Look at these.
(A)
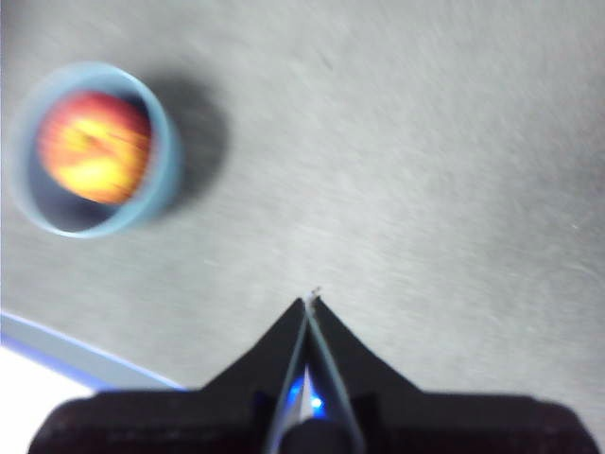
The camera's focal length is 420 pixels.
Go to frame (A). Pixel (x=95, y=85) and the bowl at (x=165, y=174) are 9.2 centimeters apart.
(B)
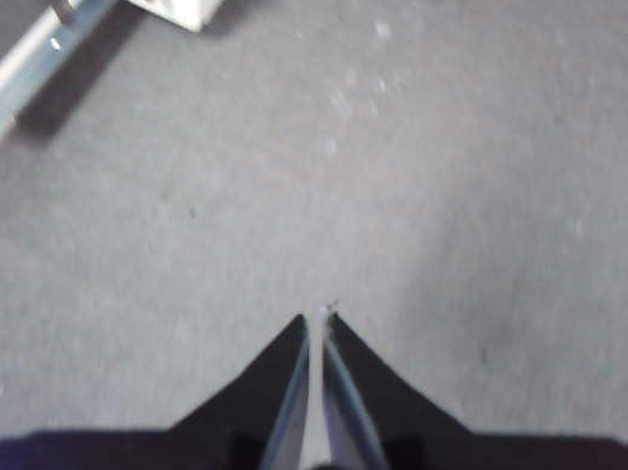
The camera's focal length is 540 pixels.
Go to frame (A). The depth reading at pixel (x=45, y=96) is 31.0 centimeters.
